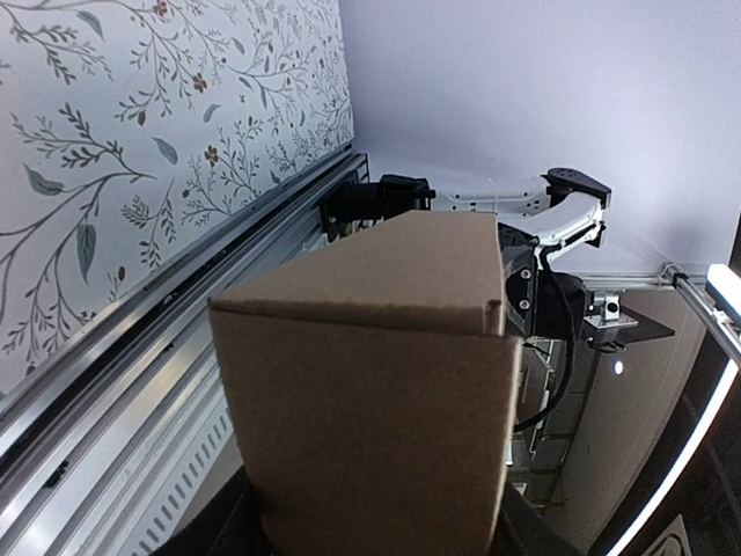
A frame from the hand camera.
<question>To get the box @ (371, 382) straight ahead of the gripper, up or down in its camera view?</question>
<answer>up</answer>
